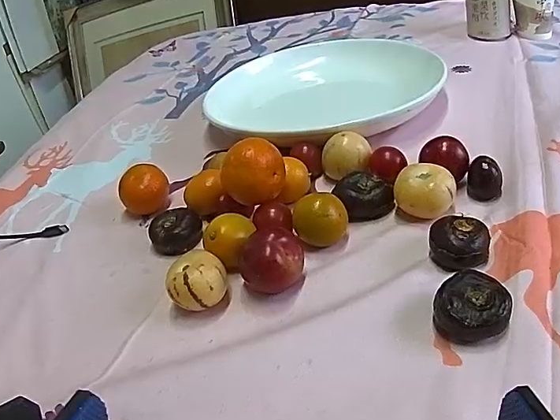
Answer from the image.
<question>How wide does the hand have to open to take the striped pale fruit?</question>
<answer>4.1 centimeters</answer>
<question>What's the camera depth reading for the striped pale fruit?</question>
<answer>28.7 centimeters</answer>
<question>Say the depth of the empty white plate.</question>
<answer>52.8 centimeters</answer>
